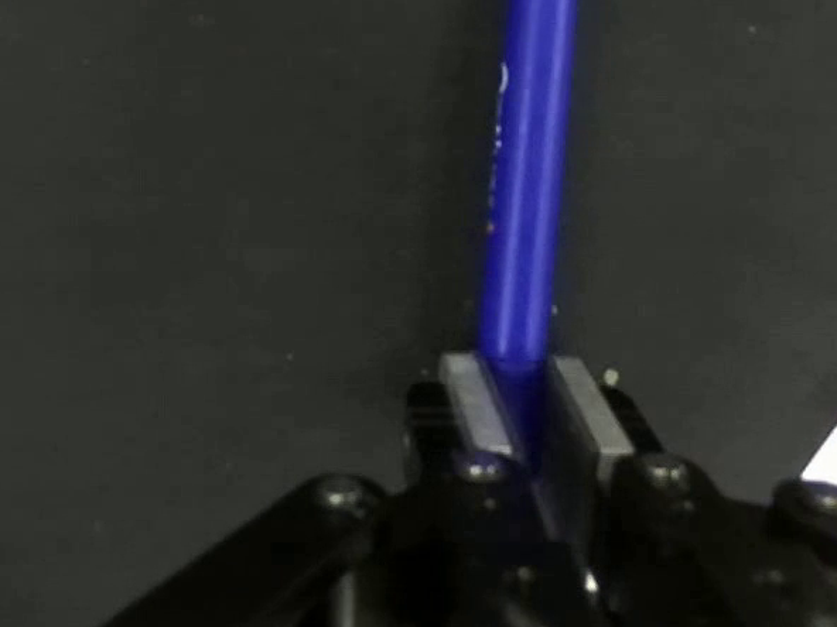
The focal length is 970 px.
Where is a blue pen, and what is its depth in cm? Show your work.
Location: (537, 108)
Endpoints: (500, 89), (570, 95)
Apparent size = √((570 - 500)² + (95 - 89)²) = 70 px
Physical size ≈ 1.1 cm
Distance from the camera = focal length × physical size / apparent size = 970 × 1.1 / 70 = 15.2 cm
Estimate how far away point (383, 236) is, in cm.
16.3
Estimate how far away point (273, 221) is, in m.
0.162
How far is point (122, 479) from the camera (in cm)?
17.2
